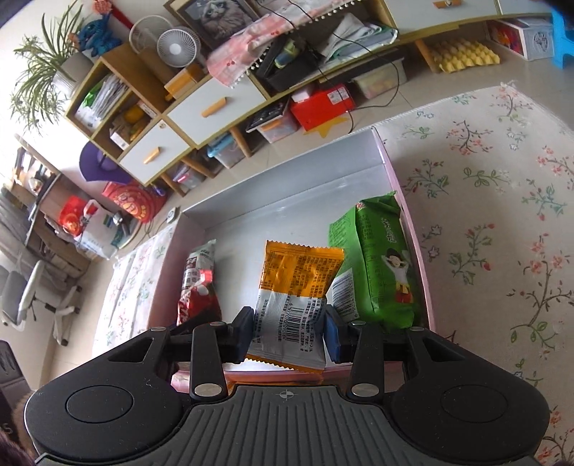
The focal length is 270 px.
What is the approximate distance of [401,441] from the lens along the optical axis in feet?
0.127

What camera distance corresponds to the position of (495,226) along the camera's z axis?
15.6cm

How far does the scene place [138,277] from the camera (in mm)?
410

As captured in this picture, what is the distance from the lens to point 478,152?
0.631 ft

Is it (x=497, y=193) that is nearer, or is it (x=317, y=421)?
(x=317, y=421)

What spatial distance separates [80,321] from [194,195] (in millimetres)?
1345

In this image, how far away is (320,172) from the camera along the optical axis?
26.4cm

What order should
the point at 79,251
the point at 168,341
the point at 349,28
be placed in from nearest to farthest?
the point at 168,341, the point at 349,28, the point at 79,251

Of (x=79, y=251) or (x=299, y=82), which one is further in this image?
(x=79, y=251)

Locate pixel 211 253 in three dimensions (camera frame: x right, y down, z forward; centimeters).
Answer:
(-8.3, 0.6, 28.4)

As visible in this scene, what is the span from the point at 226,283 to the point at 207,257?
34 millimetres

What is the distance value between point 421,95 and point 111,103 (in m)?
1.209

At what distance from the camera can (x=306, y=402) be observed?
53 millimetres

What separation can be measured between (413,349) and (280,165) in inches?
8.83

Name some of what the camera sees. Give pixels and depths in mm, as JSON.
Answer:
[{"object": "orange packet", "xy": [296, 298], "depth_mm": 130}, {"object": "green packet", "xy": [377, 262], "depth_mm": 146}]

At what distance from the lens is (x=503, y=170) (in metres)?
0.169

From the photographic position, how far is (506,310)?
126 mm

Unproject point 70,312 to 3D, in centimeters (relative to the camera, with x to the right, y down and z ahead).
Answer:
(-172.8, 51.4, 155.9)
